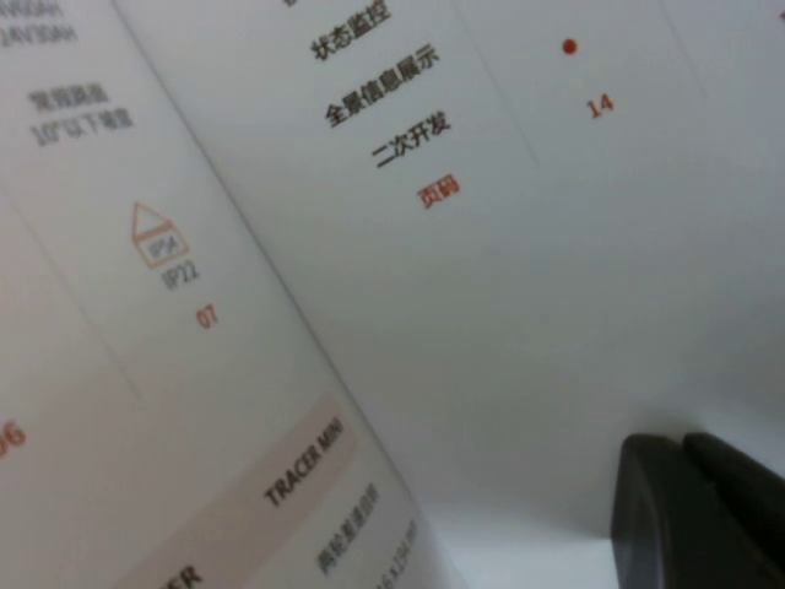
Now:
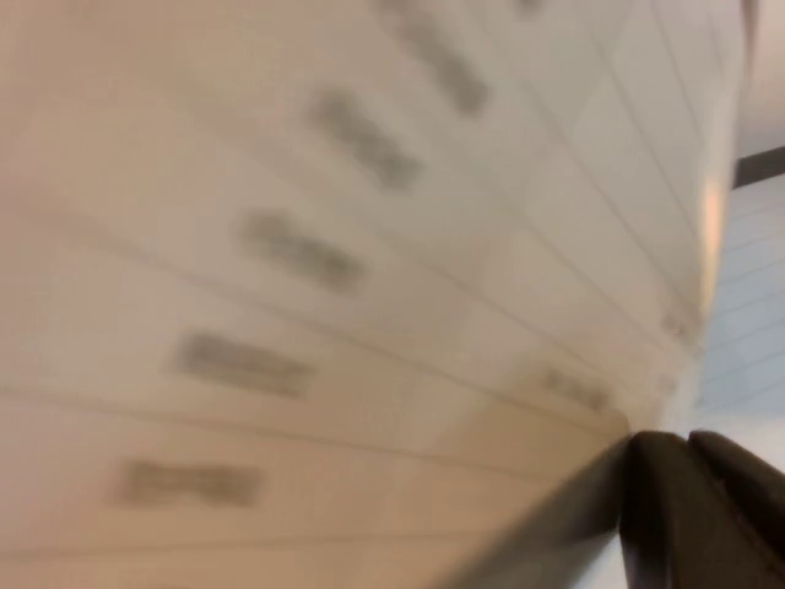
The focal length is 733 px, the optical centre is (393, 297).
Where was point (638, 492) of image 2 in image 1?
on the gripper
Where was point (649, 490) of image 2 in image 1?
on the gripper
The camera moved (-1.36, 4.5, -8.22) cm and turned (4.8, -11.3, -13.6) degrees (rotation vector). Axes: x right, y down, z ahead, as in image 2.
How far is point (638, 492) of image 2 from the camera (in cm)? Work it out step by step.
Same point in image 1: it moves with the camera, so can't triangulate
Estimated depth ≈ 10.0 cm
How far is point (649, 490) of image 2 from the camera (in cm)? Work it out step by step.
Same point in image 1: it moves with the camera, so can't triangulate
Estimated depth ≈ 9.5 cm
